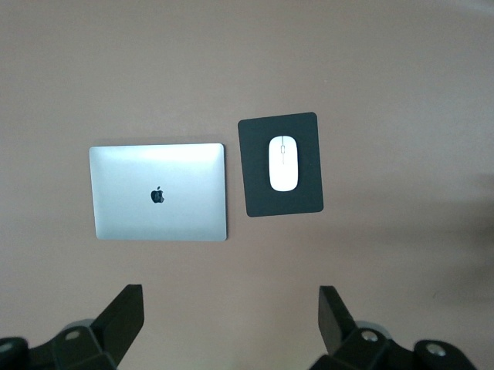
the mouse max extent	0.11 meters
the mouse breadth	0.06 meters
